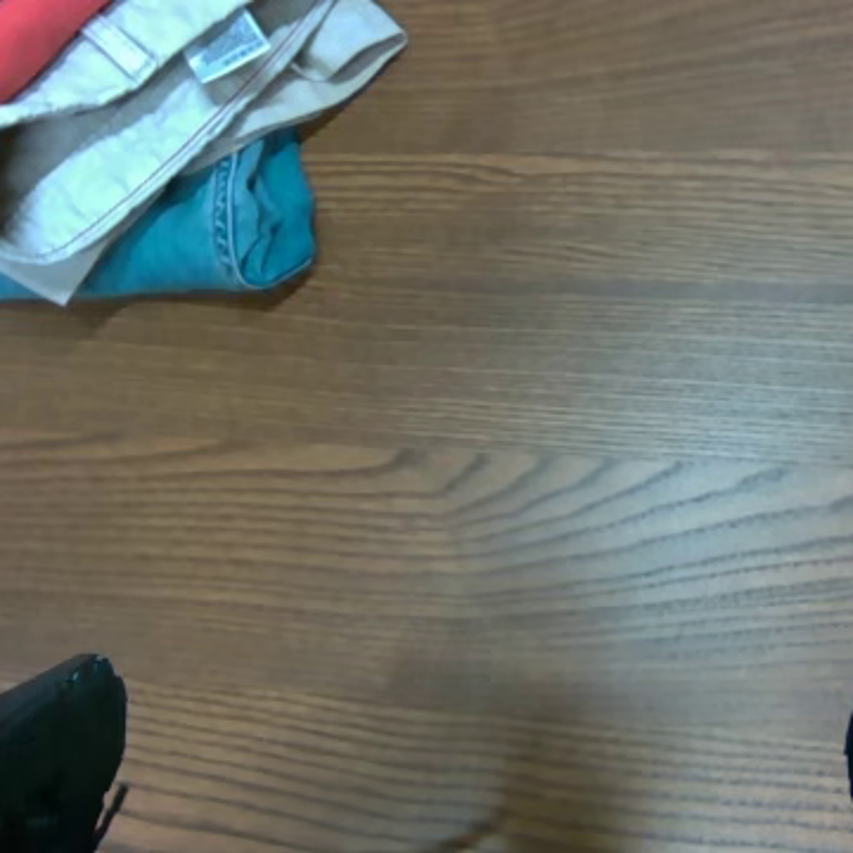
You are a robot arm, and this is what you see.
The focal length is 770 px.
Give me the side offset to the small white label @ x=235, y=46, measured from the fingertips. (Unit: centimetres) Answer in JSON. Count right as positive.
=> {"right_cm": -12}
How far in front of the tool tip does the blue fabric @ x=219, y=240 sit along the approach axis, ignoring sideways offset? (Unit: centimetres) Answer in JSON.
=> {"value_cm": 30}
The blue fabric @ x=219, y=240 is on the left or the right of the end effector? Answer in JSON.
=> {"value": "left"}
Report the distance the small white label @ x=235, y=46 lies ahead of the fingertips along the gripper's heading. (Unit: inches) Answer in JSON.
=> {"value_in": 13}
